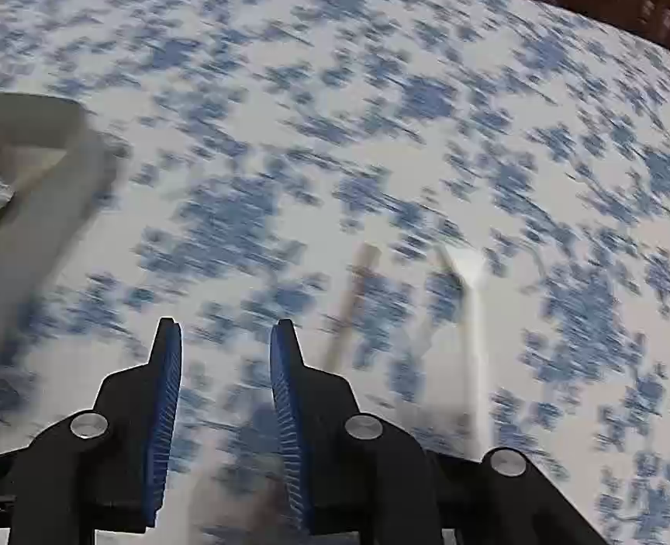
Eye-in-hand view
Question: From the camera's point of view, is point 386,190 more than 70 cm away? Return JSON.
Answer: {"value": false}

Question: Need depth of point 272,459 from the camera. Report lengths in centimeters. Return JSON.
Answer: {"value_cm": 21.0}

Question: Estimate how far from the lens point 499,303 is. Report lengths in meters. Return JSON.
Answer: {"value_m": 0.267}

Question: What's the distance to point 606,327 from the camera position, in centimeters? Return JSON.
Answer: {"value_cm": 26.4}

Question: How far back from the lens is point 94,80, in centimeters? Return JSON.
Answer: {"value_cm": 35.7}

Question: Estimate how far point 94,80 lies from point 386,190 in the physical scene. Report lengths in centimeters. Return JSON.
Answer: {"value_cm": 27.2}

